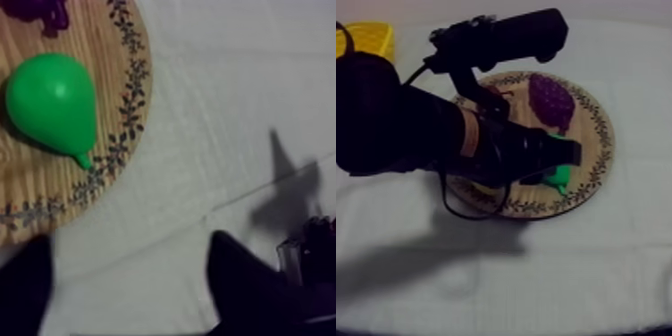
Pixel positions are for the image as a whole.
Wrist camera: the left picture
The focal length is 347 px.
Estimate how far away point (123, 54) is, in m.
0.324
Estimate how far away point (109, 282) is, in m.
0.309
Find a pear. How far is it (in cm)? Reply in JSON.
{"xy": [52, 101], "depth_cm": 24.0}
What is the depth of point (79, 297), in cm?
29.5
